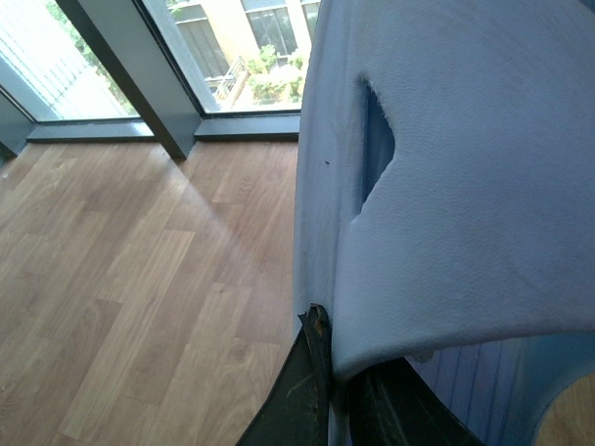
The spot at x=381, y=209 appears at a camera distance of 2.8in.
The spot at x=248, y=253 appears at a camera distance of 36.9in.
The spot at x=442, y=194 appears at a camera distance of 2.6in.
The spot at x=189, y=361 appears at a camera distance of 31.2in.
